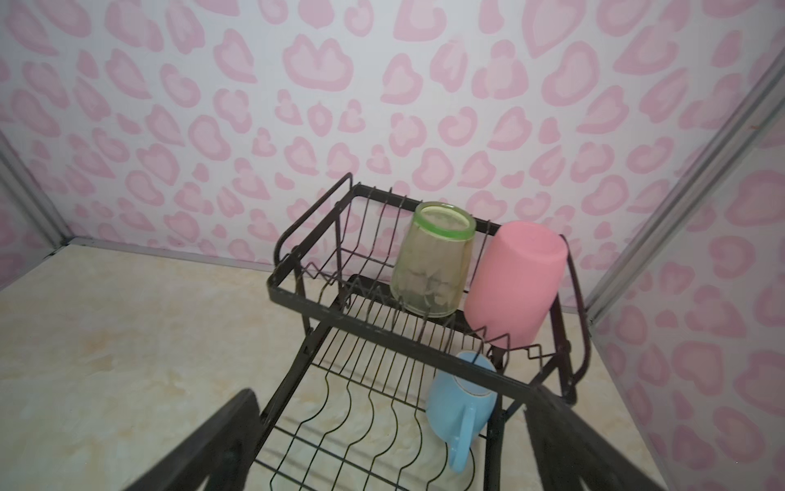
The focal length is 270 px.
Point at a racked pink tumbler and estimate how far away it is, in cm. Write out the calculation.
Position in the image: (521, 264)
Edge pixels: (493, 344), (537, 224)
Span in pixels = sqrt((537 - 493)^2 + (344 - 224)^2) = 128 px
Real span ≈ 11.3 cm
Depth = focal length * real span / span in pixels = 270 * 11.3 / 128 = 23.8 cm
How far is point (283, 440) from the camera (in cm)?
35.9
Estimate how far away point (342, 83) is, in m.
0.410
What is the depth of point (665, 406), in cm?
45.8
